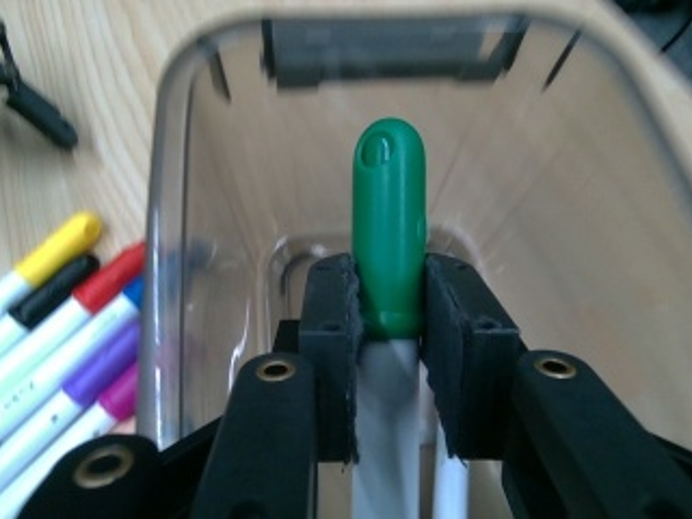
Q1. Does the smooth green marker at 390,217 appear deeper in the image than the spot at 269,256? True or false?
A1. False

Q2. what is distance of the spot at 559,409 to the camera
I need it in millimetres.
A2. 61

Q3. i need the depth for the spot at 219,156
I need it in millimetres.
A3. 175

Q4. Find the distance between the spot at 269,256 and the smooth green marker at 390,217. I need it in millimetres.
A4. 171

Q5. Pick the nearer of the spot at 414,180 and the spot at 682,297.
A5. spot at 414,180

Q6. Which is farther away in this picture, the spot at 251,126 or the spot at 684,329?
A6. spot at 251,126

